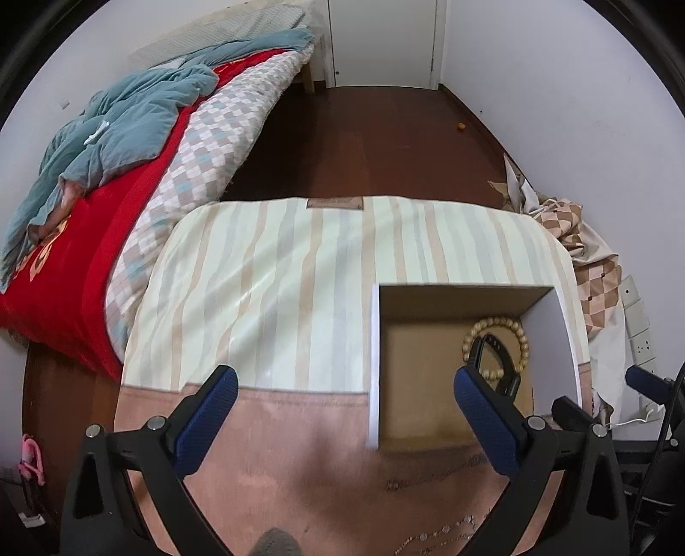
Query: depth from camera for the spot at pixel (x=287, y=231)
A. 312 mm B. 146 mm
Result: A.
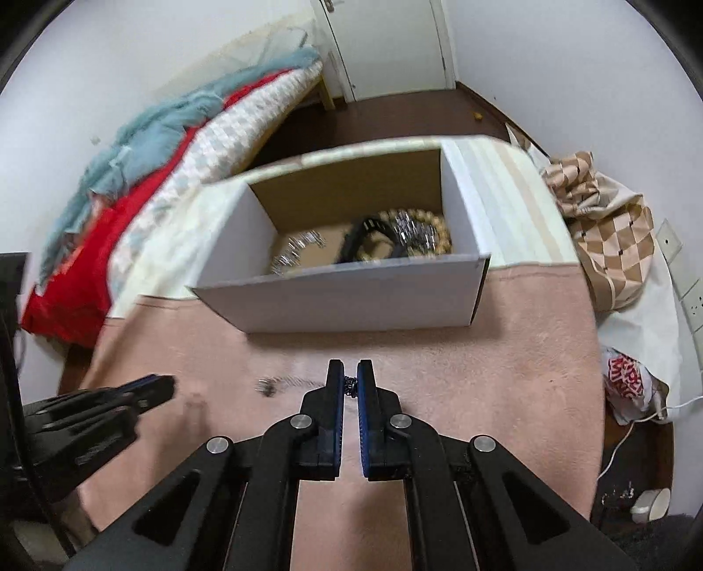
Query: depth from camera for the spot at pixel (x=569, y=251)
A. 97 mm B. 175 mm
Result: B.
